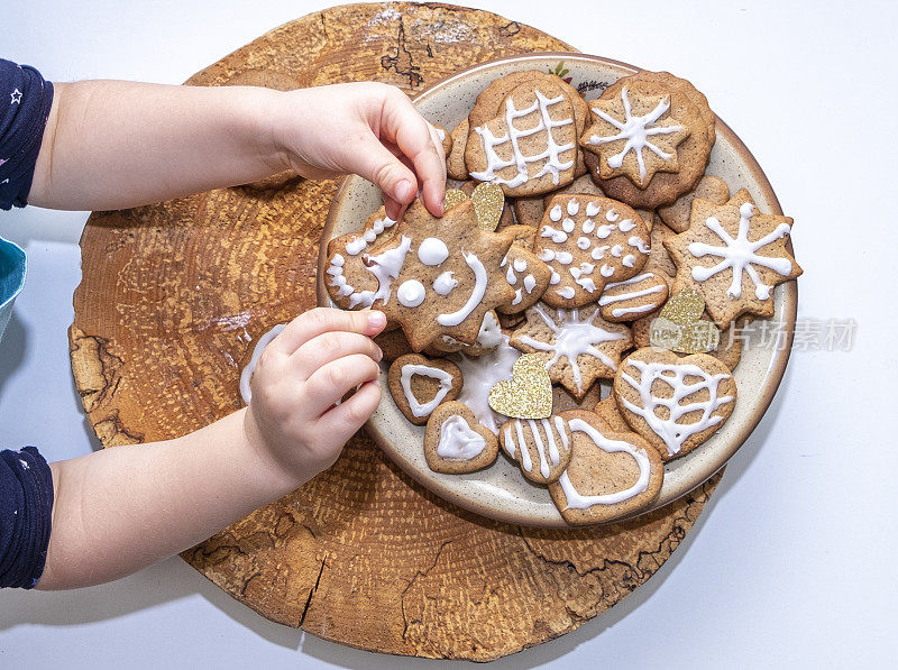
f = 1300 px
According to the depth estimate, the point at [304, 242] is 78 cm from the camera.
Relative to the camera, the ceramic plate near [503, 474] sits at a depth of 73 cm.
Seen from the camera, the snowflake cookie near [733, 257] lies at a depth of 73 cm.
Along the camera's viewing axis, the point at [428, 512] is 77 cm out.
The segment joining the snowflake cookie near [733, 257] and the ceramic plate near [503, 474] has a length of 18 cm.
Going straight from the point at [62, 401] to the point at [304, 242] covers 19 cm.
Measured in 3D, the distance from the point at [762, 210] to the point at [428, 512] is 26 cm.
